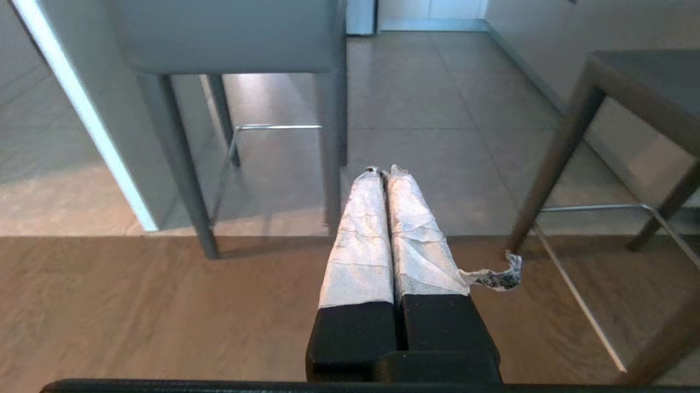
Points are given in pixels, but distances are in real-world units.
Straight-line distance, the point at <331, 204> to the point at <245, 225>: 35.7 cm.
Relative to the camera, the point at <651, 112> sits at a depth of 52.0 cm.
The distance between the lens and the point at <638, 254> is 100.9 cm.
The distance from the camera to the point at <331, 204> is 86.0 cm.
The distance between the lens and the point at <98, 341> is 81.1 cm.
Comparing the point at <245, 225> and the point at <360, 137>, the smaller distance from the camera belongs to the point at <245, 225>.
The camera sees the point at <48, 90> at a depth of 171.1 cm.
